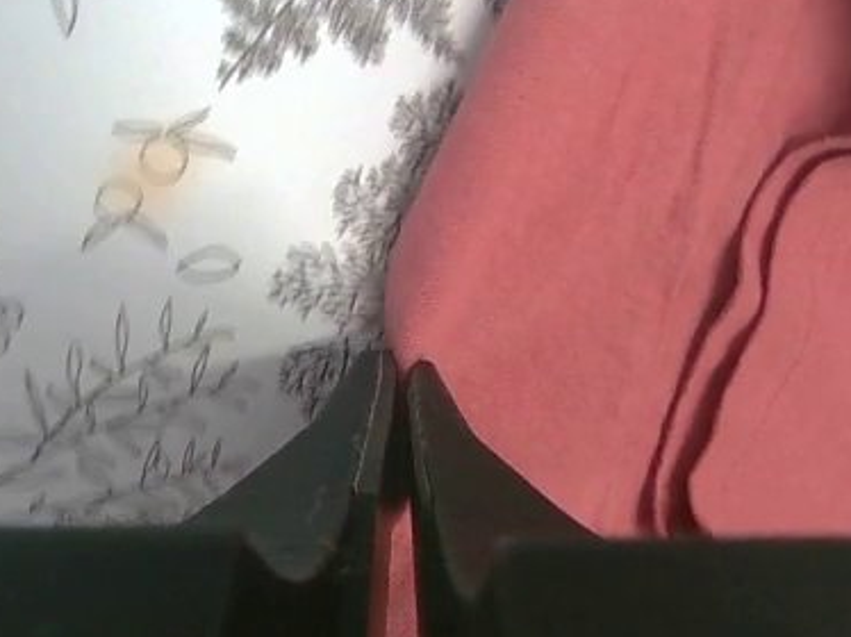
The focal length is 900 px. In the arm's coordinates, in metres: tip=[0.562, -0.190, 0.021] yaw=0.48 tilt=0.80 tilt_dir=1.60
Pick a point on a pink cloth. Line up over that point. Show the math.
Pink cloth: at (772, 249)
Spot straight below the gripper: (389, 371)
Error right in the picture ≈ 0.079 m
Error up in the picture ≈ 0.017 m
Picture right, in the arm's axes = (cos(yaw), sin(yaw)) = (cos(0.48), sin(0.48)) = (0.887, 0.462)
Picture up, in the arm's axes = (-sin(yaw), cos(yaw)) = (-0.462, 0.887)
Move = error right × picture right + error up × picture up = 0.079 × (0.887, 0.462) + 0.017 × (-0.462, 0.887) = (0.062, 0.052) m
Goal = tip + move = (0.562, -0.190) + (0.062, 0.052) = (0.624, -0.138) m
Length of the move = √(0.062² + 0.052²) = 0.081 m
Lined up before moving (within 0.02 m)? 0.081 ≥ 0.02, so no
